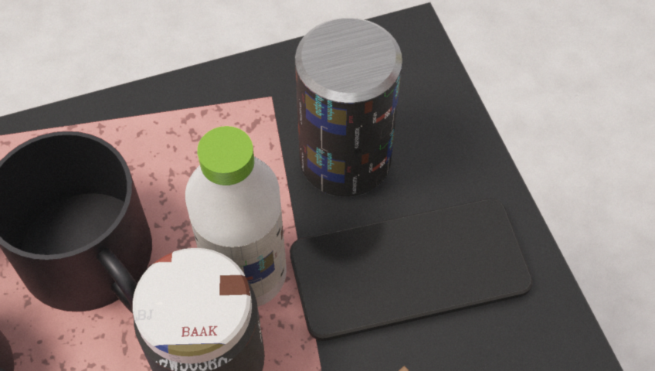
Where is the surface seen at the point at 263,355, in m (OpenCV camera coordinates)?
(-0.040, 0.106, 0.586)

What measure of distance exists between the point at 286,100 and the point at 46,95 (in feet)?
2.842

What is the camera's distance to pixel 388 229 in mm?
644

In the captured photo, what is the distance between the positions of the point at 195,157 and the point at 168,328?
19.8 centimetres

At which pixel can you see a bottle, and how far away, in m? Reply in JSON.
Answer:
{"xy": [239, 209], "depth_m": 0.522}

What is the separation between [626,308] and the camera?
1288mm

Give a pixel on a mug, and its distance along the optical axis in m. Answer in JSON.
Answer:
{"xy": [69, 214], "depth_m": 0.654}

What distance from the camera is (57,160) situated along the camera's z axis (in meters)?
0.621

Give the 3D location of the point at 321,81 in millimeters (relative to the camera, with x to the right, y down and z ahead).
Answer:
(-3, -63, 566)

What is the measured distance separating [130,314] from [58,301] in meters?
0.047

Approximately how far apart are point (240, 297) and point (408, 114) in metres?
0.242

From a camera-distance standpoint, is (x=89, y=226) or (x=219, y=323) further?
(x=89, y=226)

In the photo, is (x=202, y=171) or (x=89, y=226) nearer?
(x=202, y=171)

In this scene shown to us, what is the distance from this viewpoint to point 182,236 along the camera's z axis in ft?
2.132

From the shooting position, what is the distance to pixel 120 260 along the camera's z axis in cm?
59.2

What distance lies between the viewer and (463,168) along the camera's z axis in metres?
0.678

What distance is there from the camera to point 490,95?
1.470 metres

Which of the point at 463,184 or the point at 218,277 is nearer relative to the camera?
the point at 218,277

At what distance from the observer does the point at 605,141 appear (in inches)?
56.16
